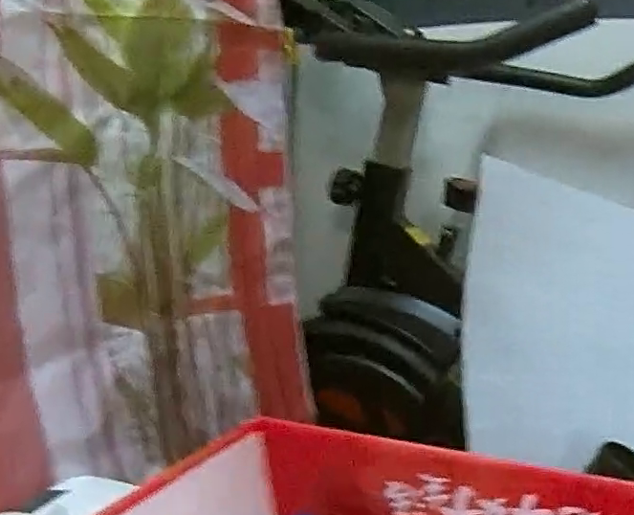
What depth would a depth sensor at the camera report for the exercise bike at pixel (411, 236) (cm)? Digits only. 95.3
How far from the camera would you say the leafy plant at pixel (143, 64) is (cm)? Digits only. 72.2
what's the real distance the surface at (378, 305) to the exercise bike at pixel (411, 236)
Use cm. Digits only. 10.6
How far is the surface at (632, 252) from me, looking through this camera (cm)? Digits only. 94.7
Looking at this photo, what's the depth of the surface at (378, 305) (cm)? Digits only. 97.8
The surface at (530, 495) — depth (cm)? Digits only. 32.0
